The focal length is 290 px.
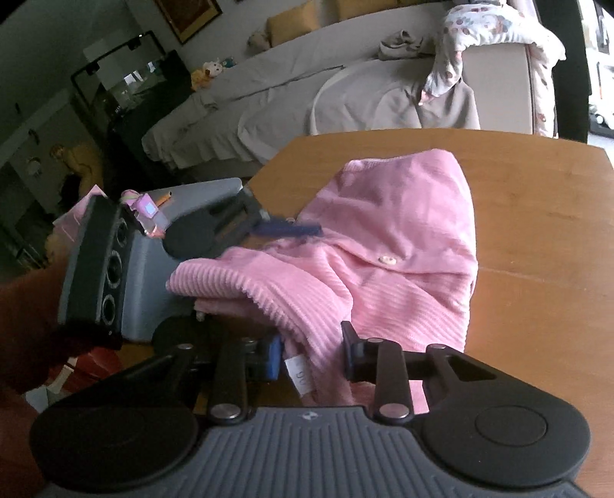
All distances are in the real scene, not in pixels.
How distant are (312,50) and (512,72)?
50.17 inches

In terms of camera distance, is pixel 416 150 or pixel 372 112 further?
pixel 372 112

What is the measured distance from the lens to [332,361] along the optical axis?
114 millimetres

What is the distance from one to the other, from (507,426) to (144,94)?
3.030m

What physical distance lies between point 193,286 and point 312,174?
12.93 inches

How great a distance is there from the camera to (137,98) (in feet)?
6.657

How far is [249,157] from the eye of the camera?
1.483 metres

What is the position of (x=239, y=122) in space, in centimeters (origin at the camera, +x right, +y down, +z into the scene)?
(-38.4, -76.5, 140.6)

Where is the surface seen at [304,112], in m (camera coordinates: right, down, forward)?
(-0.023, -0.634, 1.100)

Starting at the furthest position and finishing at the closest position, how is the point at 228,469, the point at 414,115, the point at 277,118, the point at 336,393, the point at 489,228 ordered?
the point at 277,118 → the point at 414,115 → the point at 489,228 → the point at 336,393 → the point at 228,469

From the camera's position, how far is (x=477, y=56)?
0.557 metres

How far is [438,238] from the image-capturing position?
0.200 m

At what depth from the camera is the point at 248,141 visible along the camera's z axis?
1383 mm

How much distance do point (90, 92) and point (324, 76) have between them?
245.0 cm

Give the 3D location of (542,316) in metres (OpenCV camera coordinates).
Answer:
(0.175, 0.041, 0.161)

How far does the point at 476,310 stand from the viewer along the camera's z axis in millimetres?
192

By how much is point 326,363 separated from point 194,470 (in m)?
0.079

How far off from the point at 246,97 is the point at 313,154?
1.659 m

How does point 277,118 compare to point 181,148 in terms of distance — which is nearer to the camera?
point 277,118

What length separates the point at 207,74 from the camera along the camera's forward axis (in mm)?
1953

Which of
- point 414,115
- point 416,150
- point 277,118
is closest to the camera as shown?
point 416,150

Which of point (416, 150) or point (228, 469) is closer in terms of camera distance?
point (228, 469)

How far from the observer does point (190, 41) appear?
74.73 inches
